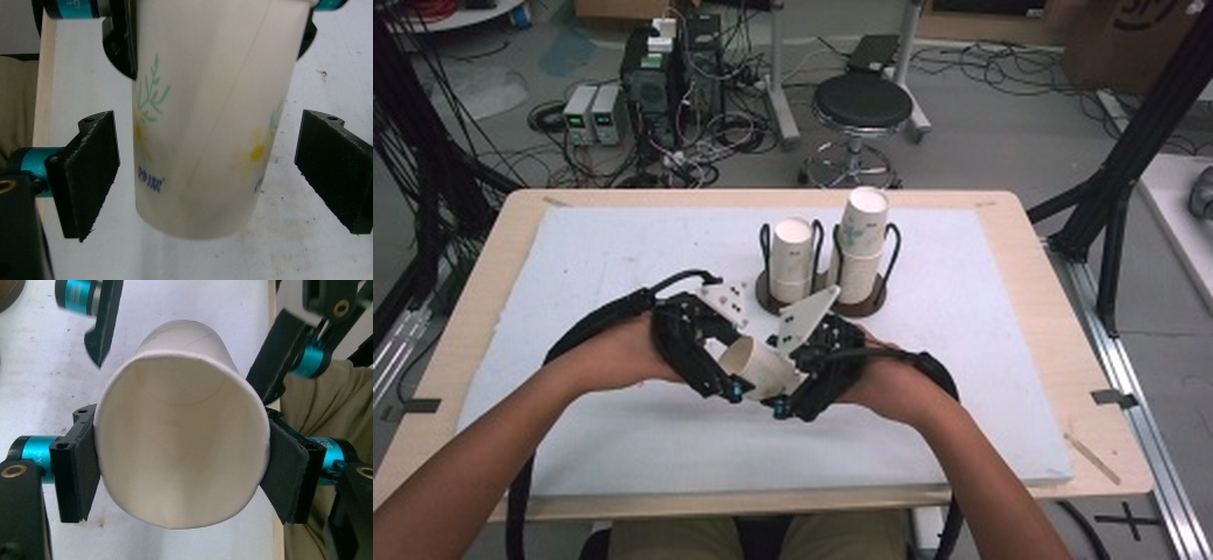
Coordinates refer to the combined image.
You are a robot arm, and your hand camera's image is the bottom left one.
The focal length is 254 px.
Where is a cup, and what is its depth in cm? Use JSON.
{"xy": [180, 432], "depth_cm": 12.3}
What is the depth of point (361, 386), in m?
0.30
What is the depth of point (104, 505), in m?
0.21
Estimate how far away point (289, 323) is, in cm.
11.0
